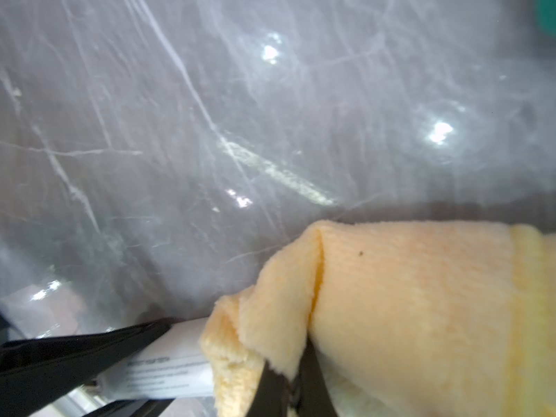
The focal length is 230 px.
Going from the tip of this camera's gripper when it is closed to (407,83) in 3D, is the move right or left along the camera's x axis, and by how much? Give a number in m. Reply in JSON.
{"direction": "right", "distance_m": 0.033}

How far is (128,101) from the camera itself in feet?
0.369

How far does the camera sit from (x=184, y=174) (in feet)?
0.365

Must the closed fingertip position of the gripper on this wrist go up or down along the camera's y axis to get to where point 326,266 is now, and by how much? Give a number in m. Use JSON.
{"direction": "up", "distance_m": 0.031}

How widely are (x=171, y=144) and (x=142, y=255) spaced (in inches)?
2.57

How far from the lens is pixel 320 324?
7.5 cm

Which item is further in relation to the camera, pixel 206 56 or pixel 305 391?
pixel 206 56

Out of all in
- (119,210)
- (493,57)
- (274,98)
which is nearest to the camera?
(493,57)

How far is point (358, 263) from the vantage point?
0.236ft

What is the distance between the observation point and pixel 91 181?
0.449 ft

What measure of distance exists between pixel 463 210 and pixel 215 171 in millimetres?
95

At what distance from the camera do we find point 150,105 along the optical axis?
0.108 metres

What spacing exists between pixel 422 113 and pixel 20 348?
0.181m

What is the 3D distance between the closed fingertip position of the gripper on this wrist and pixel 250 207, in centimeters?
5.3

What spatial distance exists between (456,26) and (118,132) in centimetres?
14.1

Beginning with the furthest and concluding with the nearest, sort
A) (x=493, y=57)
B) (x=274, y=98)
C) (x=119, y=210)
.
(x=119, y=210) > (x=274, y=98) > (x=493, y=57)

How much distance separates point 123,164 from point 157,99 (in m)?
0.040

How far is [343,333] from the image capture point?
0.071 m

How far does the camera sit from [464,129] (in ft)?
0.219

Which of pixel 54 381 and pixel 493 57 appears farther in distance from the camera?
pixel 54 381

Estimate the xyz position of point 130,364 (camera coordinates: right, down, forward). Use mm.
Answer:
(-74, 74, 125)

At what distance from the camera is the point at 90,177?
5.37 inches

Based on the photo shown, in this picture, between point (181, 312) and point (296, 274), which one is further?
point (181, 312)

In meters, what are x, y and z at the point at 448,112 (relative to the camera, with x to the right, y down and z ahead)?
(0.052, -0.027, 0.067)

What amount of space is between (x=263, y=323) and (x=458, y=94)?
8.7 centimetres

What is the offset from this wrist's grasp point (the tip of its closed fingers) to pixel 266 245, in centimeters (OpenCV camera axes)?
(-1.2, -3.4, 0.8)

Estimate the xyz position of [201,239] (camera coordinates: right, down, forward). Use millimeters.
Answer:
(-37, 14, 117)
